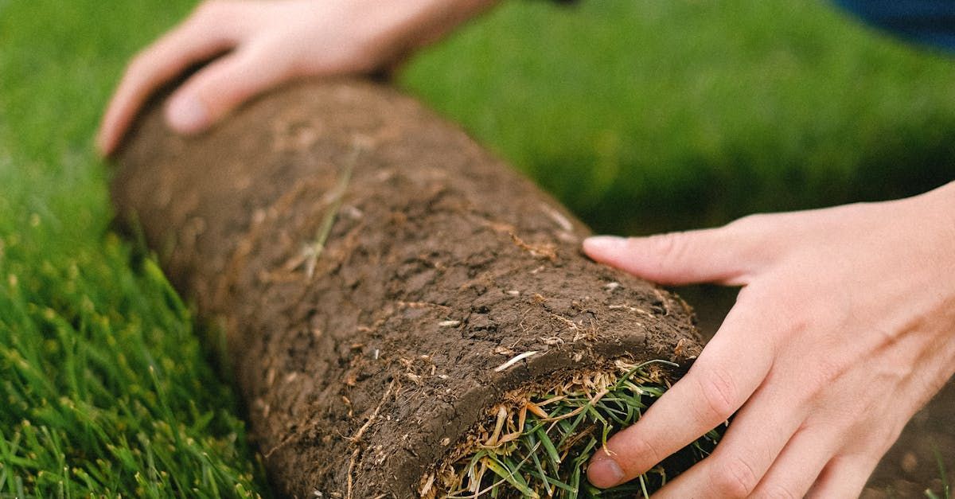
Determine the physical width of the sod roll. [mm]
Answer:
Around 169 mm
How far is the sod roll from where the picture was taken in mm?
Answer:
Around 483 mm
